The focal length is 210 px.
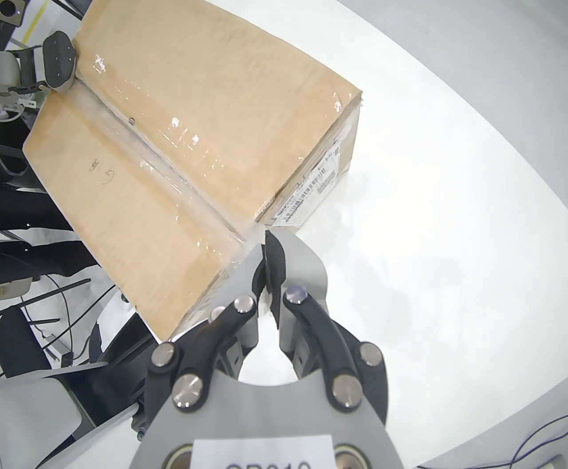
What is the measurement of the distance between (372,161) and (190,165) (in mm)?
228

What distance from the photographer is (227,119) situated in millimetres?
147

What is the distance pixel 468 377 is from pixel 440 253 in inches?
6.26

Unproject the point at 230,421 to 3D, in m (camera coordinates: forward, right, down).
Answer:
(0.052, -0.012, 0.046)

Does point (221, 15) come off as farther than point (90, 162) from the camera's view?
No

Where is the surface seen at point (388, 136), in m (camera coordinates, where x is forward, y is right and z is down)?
(0.268, 0.142, -0.127)

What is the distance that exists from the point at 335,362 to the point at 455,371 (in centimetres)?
31.2

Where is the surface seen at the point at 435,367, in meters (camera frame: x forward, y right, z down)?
(0.262, 0.201, 0.166)

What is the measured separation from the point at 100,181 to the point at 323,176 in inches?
8.25

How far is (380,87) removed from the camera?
268 millimetres

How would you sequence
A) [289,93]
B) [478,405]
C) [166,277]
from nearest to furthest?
[289,93] → [166,277] → [478,405]

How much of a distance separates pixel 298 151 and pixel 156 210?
125mm

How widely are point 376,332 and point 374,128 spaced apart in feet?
0.88

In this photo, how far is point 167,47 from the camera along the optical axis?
16.2cm

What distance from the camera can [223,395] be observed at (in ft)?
0.19

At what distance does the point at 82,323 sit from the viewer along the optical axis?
1.24 meters

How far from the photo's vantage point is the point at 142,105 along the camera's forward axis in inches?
6.57

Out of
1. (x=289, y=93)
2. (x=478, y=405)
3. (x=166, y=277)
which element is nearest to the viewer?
(x=289, y=93)

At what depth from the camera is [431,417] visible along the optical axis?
26.5 cm

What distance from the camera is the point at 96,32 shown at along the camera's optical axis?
0.19 m

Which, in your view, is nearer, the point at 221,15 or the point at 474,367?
the point at 221,15

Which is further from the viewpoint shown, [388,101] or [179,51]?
[388,101]

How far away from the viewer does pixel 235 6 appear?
0.32 m
